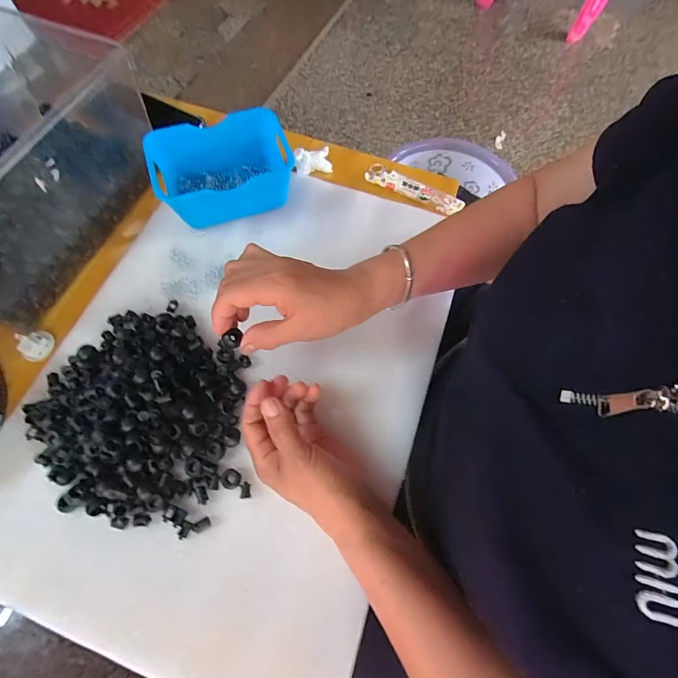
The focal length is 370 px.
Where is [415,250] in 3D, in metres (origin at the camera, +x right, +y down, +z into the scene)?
(0.070, -0.081, 0.336)

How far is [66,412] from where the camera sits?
345mm

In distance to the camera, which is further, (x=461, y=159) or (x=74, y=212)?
(x=461, y=159)

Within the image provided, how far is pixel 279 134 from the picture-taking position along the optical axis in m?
0.426

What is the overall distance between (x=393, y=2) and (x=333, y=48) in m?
0.376

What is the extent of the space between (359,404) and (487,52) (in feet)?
5.290

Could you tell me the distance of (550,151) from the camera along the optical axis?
1210 millimetres

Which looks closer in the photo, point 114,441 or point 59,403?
point 114,441

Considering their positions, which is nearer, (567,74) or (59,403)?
(59,403)

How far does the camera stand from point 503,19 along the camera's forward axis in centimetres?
145.4

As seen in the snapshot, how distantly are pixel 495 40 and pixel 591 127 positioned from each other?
20.49 inches

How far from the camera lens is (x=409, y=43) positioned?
1.375m

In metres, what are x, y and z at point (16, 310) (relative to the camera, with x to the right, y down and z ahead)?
(-0.344, -0.031, 0.391)

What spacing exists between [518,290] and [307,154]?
31.5 cm

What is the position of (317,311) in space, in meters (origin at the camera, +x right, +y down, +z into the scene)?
(-0.017, -0.022, 0.290)

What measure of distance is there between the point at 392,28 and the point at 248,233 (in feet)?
4.733

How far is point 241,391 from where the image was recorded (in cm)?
36.3

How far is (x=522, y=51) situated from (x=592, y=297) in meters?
1.573

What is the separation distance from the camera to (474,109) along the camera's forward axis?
4.135ft

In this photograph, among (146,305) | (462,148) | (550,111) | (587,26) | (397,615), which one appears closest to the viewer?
(397,615)

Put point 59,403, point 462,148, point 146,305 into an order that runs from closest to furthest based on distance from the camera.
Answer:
1. point 59,403
2. point 146,305
3. point 462,148

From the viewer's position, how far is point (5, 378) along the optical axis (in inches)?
14.95

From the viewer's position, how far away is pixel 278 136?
429mm
